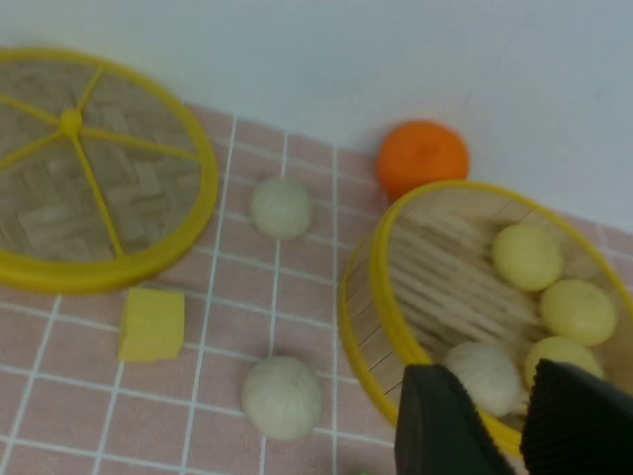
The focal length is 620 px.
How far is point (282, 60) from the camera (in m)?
0.50
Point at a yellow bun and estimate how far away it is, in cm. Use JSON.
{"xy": [525, 249], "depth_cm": 48.9}
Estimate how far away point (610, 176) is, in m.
0.56
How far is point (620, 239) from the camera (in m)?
0.62
